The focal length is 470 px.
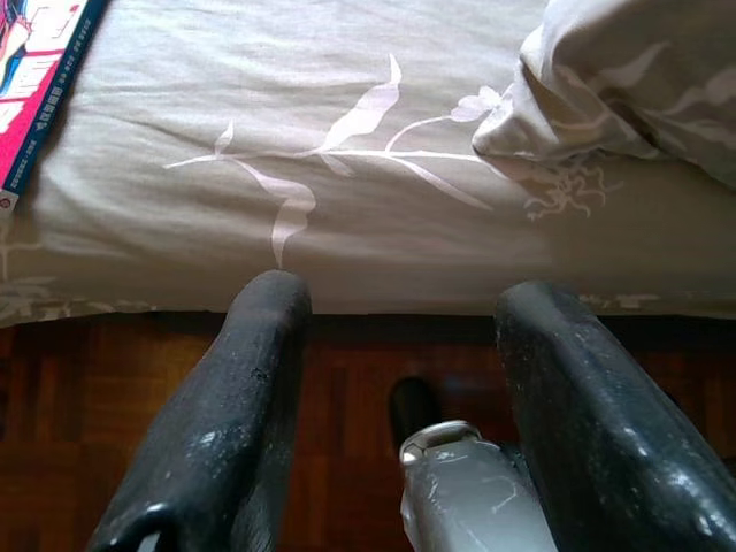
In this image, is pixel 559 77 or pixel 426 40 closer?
pixel 559 77

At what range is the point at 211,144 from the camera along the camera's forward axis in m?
0.284

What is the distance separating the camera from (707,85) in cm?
18.2

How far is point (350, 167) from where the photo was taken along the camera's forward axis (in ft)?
0.902

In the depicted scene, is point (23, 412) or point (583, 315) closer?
point (583, 315)

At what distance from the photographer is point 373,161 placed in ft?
0.898

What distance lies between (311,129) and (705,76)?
0.195m

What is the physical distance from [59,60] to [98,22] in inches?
1.48

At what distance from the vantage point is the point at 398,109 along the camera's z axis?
10.89 inches

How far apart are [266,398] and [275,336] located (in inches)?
0.47

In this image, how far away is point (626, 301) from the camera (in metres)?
0.306

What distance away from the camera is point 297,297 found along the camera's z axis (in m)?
0.089

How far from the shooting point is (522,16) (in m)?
0.280

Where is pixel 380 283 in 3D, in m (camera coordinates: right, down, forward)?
(0.006, 0.005, 0.297)

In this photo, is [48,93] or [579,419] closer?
[579,419]

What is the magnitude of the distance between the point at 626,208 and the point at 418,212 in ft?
0.383

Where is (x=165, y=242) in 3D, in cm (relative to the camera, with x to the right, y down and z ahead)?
(-12.8, -2.1, 28.7)
